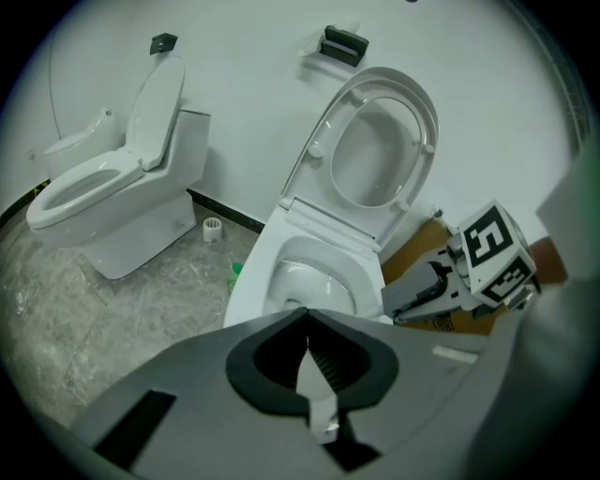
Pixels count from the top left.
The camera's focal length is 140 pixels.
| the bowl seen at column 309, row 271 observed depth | 47.6 cm. |
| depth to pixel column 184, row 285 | 49.8 cm. |
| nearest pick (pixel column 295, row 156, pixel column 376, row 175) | Pixel column 376, row 175. |
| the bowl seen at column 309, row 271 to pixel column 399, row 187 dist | 39.7 cm. |
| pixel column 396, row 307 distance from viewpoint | 17.4 cm. |
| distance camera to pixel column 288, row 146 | 59.4 cm. |
